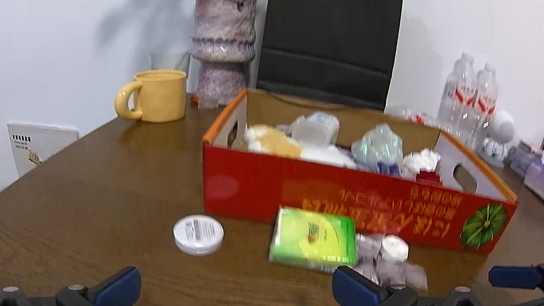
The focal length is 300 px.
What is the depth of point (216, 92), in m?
0.590
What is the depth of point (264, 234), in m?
0.263
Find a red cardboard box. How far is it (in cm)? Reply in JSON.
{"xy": [320, 191], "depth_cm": 24.4}
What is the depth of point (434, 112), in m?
0.588
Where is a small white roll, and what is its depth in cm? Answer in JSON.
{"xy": [395, 249], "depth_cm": 24.0}
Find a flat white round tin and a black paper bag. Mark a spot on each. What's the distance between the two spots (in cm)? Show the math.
Flat white round tin: at (198, 234), depth ~ 24.0 cm
Black paper bag: at (332, 34), depth ~ 47.8 cm
Difference in the image plane ~ 38.7 cm
Depth difference = 47.8 - 24.0 = 23.8 cm
Straight-line distance = sqrt(difference in the image plane**2 + depth difference**2) = sqrt(38.7**2 + 23.8**2) = 45.4 cm
